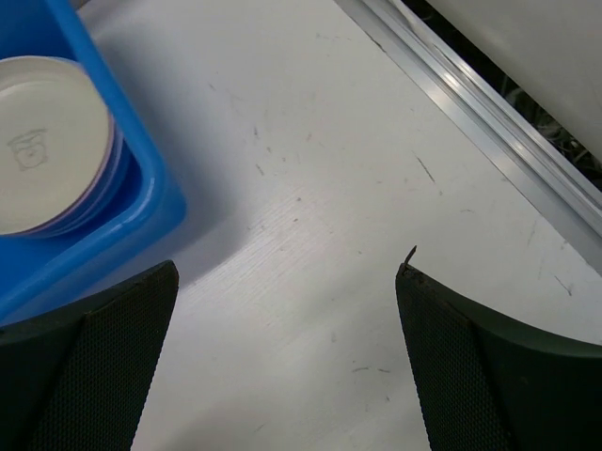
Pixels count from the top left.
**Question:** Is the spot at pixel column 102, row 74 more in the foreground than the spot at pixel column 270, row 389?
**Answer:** yep

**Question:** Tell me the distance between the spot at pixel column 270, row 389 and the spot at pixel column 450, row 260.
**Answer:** roughly 218 mm

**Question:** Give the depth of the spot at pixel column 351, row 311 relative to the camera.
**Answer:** roughly 364 mm

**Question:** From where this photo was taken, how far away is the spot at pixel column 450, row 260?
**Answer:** roughly 358 mm

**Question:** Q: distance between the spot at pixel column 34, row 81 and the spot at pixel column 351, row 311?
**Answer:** roughly 419 mm

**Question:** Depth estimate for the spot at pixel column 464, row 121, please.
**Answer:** roughly 381 mm

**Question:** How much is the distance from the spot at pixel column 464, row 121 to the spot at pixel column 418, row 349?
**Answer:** roughly 328 mm

